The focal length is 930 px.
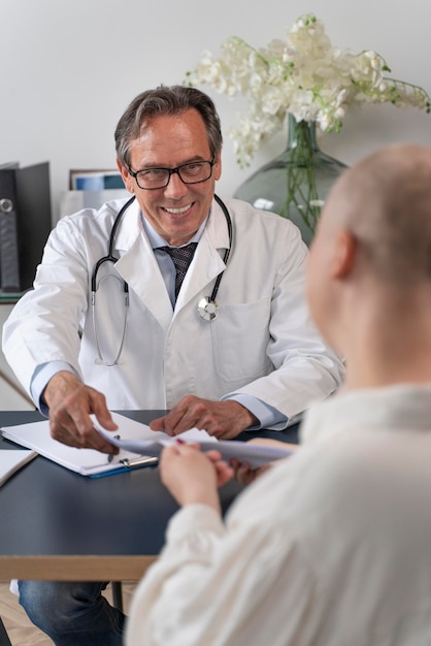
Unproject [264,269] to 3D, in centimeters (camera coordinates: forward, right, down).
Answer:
(219, 12, -12)

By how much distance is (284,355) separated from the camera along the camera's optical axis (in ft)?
6.69

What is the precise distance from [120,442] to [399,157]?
24.7 inches

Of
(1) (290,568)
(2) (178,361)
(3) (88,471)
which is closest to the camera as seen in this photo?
(1) (290,568)

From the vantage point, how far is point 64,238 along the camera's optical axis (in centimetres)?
217

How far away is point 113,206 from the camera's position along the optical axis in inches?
90.8

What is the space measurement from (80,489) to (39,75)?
1.81 m

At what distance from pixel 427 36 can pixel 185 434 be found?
64.3 inches

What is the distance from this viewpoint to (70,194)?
2836 millimetres

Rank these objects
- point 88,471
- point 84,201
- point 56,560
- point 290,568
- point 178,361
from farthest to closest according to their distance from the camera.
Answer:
point 84,201 → point 178,361 → point 88,471 → point 56,560 → point 290,568

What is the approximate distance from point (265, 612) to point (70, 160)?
226 cm

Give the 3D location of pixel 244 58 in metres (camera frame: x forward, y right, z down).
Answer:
(2.58, 0.08, -0.74)

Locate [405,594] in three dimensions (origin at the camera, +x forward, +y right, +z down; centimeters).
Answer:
(82, 17, 24)

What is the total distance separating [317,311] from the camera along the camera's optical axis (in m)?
0.91

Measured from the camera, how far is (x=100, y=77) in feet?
9.29

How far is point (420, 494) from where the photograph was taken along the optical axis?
31.8 inches

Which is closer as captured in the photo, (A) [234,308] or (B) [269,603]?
(B) [269,603]

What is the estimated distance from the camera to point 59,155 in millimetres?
2898

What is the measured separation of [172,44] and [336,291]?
208cm

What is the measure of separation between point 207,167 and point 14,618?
1.37m

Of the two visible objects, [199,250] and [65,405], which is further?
[199,250]

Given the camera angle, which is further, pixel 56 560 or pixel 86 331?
pixel 86 331

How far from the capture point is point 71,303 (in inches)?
80.2
